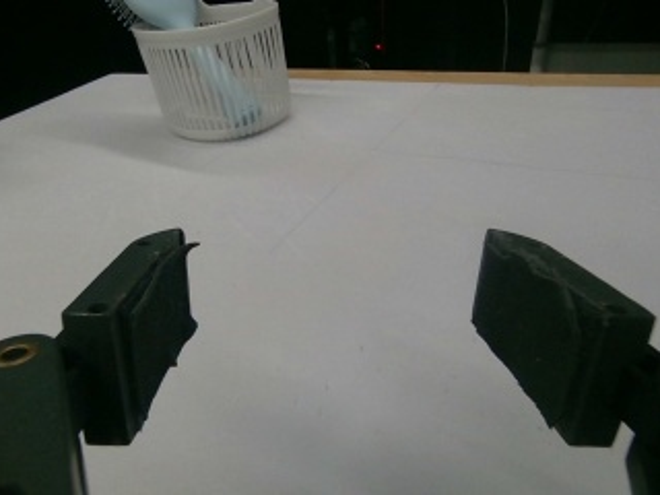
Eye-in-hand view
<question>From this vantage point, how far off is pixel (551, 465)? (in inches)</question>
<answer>~5.6 inches</answer>
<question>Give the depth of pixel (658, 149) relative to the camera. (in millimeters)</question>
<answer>~283 millimeters</answer>
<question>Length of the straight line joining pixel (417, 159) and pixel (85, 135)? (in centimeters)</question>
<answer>~34.5 centimeters</answer>
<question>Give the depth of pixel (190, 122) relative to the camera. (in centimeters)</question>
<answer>~38.0 centimeters</answer>
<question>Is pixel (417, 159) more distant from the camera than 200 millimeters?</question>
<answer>Yes</answer>
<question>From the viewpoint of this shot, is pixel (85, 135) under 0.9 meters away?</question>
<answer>Yes</answer>
